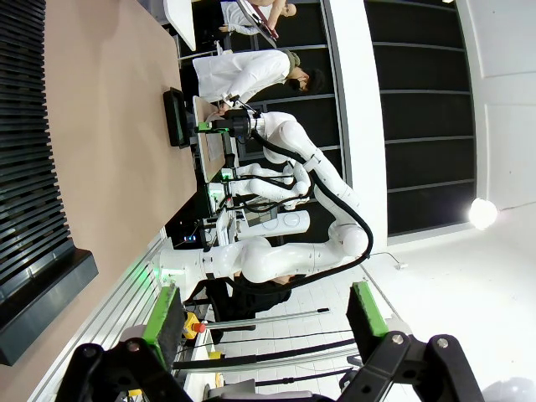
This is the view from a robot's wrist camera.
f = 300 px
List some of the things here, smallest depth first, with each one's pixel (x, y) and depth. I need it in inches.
- black slatted rack: [42, 270], 9.3 in
- round white lamp: [482, 213], 103.3 in

